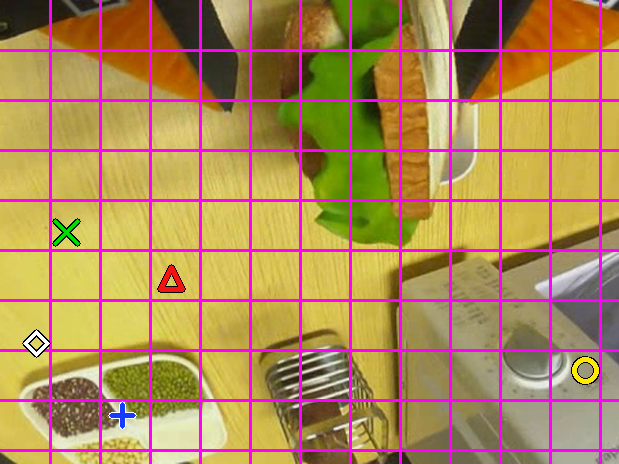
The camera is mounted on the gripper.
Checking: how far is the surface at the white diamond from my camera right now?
About 26.7 cm from the camera.
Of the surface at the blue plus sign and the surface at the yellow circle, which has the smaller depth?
The surface at the yellow circle is nearer.
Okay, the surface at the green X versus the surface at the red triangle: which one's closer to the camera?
Closer: the surface at the green X
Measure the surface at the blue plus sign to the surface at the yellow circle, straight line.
approx 34.6 cm
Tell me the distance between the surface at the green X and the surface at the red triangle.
It's about 8.0 cm.
